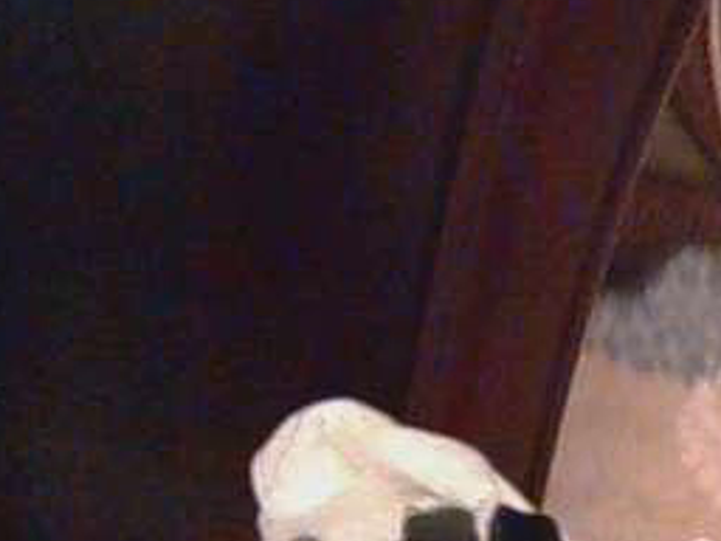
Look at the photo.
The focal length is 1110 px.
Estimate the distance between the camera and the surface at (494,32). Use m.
0.352

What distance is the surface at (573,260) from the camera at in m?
0.415

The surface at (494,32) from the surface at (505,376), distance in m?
0.151

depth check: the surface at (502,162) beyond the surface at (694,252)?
no

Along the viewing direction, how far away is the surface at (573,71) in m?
0.362

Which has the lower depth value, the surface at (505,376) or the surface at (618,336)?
surface at (505,376)

